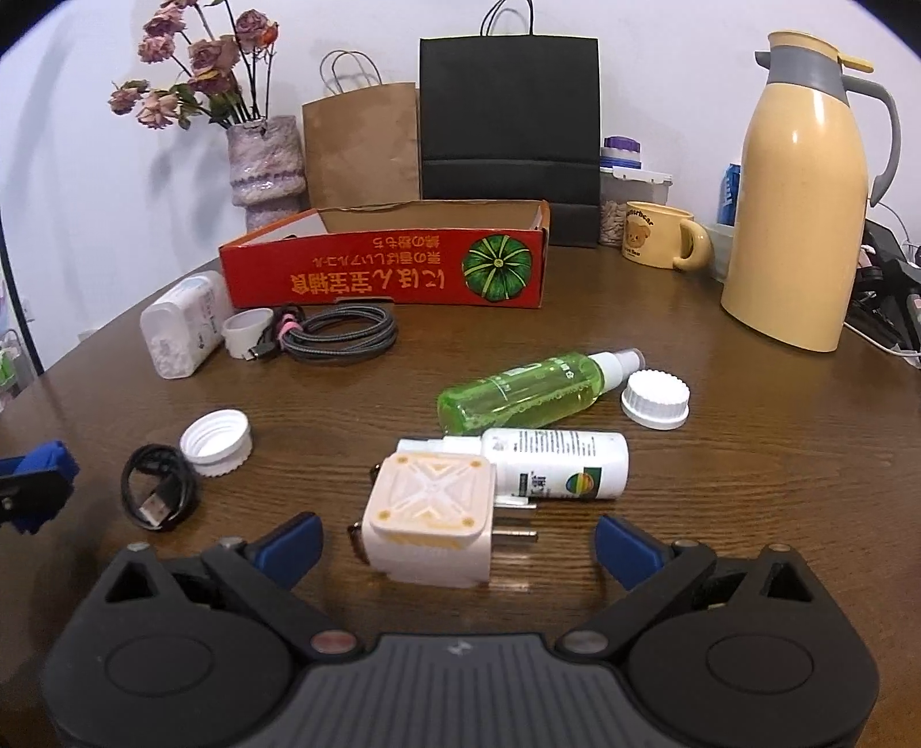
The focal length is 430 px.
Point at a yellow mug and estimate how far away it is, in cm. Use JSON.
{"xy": [660, 235], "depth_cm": 46.5}
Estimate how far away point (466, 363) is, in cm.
28.3
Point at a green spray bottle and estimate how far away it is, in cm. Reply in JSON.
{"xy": [532, 396], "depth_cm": 20.0}
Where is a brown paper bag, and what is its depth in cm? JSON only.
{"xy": [362, 133], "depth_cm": 55.5}
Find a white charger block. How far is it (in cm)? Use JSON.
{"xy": [426, 526], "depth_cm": 13.1}
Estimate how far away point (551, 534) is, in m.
0.166
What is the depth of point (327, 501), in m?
0.184
